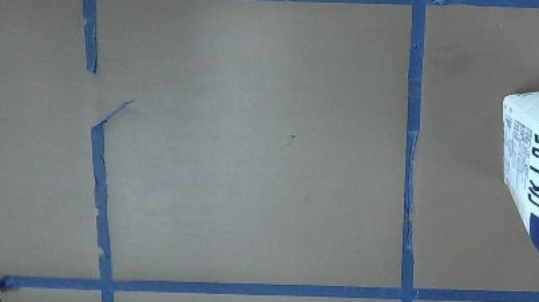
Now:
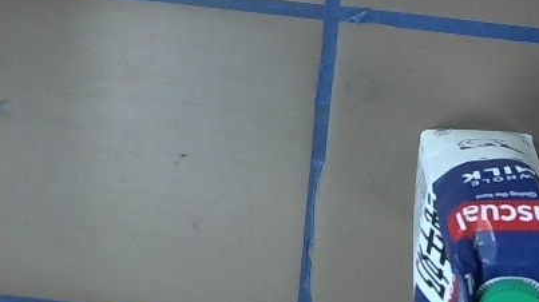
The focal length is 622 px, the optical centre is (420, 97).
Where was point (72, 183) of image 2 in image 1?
[194, 171]
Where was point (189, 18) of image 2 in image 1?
[294, 13]
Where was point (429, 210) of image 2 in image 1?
out of view
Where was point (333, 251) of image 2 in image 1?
[430, 213]
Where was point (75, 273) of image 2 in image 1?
[198, 253]
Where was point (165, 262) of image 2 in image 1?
[279, 236]
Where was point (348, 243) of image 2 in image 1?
[443, 205]
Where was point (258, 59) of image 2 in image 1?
[356, 44]
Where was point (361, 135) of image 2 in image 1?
[450, 105]
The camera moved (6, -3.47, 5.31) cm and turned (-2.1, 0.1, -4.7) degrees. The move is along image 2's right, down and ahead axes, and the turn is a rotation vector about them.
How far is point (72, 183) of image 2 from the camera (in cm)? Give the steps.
Same point in image 1: (194, 171)
Lens distortion: small
Corrected for the turn = (194, 171) rotated by (2.1, -0.1, 4.7) degrees = (189, 129)
Shift in x = 189 − 72 = 117 px
Pixels from centre = 189 − 420 = -231 px
Depth = (focal length × move right − pixels from centre × move ahead) / shift = (622 × 6 − (-231) × 5.31) / 117 = (3732 − (-1226.61)) / 117 = 4958.61 / 117 = 42.4 cm
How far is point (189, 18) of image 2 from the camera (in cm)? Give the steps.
Same point in image 1: (294, 13)
Lens distortion: small
Corrected for the turn = (294, 13) rotated by (2.1, -0.1, 4.7) degrees = (300, -21)
Shift in x = 300 − 189 = 111 px
Pixels from centre = 300 − 420 = -120 px
Depth = (focal length × move right − pixels from centre × move ahead) / shift = (622 × 6 − (-120) × 5.31) / 111 = (3732 − (-637.2)) / 111 = 4369.2 / 111 = 39.4 cm
